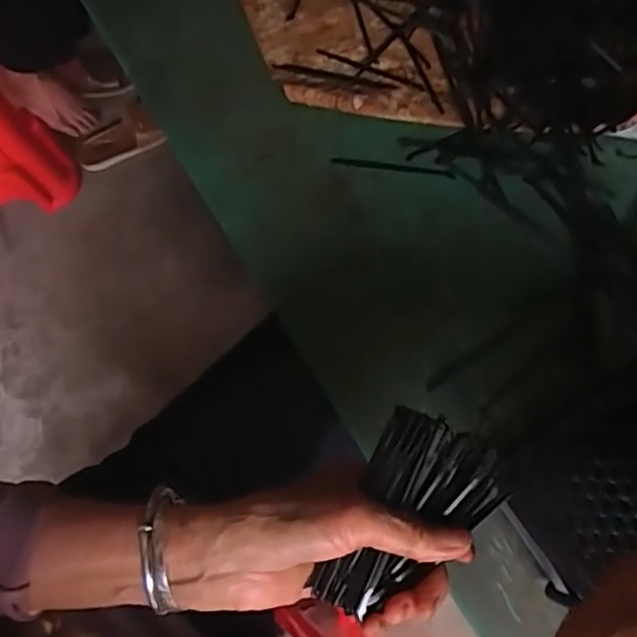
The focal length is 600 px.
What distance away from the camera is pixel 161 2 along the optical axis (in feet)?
2.04

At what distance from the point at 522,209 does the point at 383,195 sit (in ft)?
0.39

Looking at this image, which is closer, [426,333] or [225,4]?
[426,333]

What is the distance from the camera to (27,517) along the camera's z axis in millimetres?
321

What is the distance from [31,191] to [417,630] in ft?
3.32

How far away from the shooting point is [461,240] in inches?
19.80

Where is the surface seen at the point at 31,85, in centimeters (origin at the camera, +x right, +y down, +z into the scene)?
(-50.1, -40.6, 105.7)

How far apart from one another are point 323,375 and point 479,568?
0.18 meters

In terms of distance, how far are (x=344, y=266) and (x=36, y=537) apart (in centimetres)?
30.1

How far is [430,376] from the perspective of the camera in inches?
18.70

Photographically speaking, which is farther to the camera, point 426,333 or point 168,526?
point 426,333

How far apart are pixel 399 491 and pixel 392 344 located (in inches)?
7.18

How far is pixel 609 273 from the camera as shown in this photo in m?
0.49

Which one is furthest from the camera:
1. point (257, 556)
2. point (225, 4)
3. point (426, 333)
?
point (225, 4)

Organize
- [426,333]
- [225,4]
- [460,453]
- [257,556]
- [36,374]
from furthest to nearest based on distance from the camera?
[36,374] → [225,4] → [426,333] → [460,453] → [257,556]

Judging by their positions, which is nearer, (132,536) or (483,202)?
(132,536)

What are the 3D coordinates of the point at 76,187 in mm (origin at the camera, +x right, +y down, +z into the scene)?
(-484, -262, 1213)

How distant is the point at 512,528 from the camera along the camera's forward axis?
43.9 cm

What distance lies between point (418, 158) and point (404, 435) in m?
0.30

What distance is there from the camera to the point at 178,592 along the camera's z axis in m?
0.30

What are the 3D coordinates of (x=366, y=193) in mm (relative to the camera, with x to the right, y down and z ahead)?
(43, -110, 527)

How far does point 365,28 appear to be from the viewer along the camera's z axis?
568 millimetres

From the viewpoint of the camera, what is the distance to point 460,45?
1.789 feet
